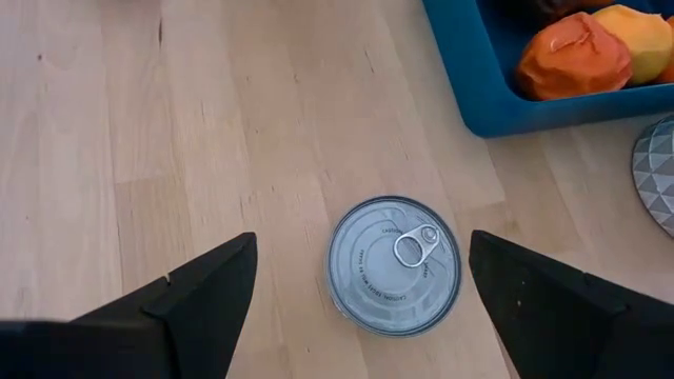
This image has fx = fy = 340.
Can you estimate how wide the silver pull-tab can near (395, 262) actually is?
About 8.2 centimetres
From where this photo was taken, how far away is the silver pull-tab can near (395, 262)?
About 21.2 centimetres
